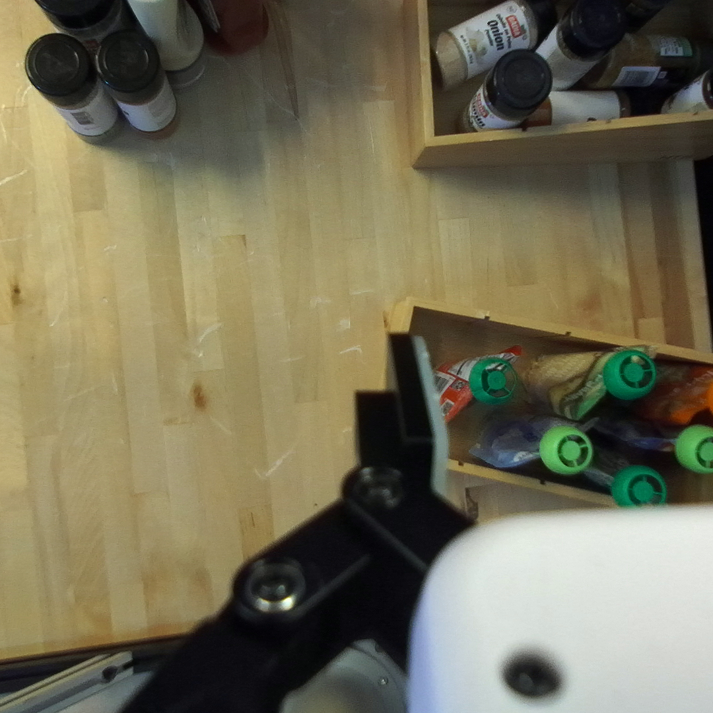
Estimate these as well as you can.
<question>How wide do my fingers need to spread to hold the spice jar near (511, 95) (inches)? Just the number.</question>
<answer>1.6</answer>
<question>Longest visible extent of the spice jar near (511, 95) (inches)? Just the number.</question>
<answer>2.6</answer>
